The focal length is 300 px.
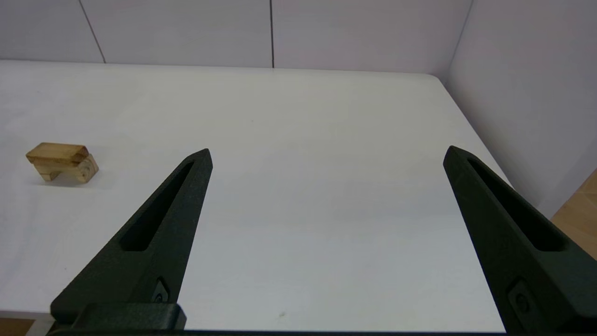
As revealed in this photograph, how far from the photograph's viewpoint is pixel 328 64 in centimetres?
64.7

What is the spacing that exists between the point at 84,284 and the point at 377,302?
0.239 meters

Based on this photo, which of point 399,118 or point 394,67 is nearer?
point 399,118

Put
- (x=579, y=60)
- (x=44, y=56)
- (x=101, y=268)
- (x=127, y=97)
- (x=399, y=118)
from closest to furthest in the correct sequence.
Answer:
(x=101, y=268) < (x=579, y=60) < (x=399, y=118) < (x=127, y=97) < (x=44, y=56)

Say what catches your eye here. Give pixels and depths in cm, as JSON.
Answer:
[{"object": "rectangular building blocks", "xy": [57, 152], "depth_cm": 35.9}, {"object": "arched building blocks", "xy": [70, 170], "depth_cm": 35.9}]

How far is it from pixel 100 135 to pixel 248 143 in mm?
231

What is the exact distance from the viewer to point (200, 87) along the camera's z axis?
0.594 metres

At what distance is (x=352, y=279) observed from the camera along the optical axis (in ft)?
0.895

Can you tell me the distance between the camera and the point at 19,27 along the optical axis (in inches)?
25.29

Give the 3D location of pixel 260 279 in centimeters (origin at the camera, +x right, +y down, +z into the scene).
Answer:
(-3.5, 9.9, 27.3)

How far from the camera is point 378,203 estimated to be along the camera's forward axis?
1.140 feet

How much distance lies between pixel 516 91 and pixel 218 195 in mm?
438

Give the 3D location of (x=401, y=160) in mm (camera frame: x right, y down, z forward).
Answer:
(139, -14, 410)

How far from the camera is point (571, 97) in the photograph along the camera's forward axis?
339 mm

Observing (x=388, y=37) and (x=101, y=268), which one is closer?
(x=101, y=268)

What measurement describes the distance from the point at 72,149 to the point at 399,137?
434mm

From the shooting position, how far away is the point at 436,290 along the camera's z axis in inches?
10.38

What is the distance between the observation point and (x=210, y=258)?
289 millimetres
